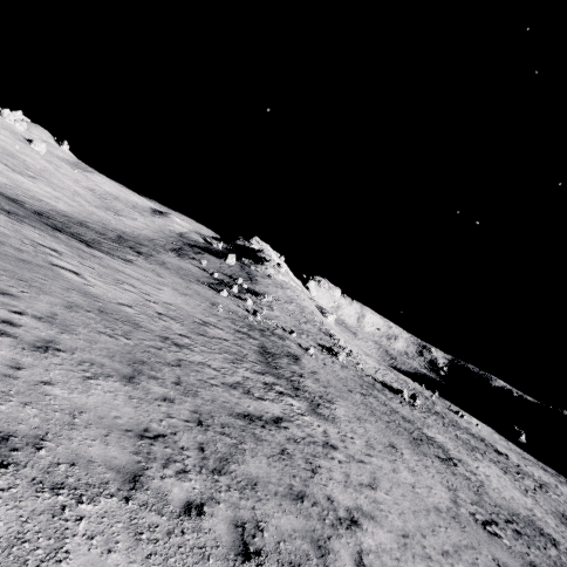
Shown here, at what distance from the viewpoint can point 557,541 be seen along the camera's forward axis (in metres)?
23.1

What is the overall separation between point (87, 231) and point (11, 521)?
45.2 meters

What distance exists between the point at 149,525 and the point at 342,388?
30260 millimetres

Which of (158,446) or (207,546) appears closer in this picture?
(207,546)

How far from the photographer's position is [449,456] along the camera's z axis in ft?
103

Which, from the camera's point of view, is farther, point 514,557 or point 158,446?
point 514,557

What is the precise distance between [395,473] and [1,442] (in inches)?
644

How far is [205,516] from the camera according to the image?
673cm

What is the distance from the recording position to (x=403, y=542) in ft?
35.7

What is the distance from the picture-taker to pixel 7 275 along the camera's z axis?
11.5 metres

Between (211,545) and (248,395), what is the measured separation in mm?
9592

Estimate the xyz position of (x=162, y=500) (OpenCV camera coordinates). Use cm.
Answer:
(-191, 342, 633)

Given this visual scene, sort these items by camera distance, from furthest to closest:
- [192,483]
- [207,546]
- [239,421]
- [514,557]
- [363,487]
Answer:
[514,557] > [363,487] > [239,421] > [192,483] > [207,546]

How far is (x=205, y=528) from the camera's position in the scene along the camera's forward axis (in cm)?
641

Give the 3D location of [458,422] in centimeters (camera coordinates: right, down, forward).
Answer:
(3071, 2406, 6704)

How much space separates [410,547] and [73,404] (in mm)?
9602

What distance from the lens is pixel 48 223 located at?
31.3 m

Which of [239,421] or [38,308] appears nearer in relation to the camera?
[38,308]

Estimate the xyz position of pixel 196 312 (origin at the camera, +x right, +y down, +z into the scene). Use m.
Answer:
(-6.59, 2.10, 29.03)

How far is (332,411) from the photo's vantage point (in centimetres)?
2242

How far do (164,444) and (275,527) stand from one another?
2.73 metres

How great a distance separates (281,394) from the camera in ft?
63.4

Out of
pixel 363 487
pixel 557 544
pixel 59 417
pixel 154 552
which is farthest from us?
pixel 557 544
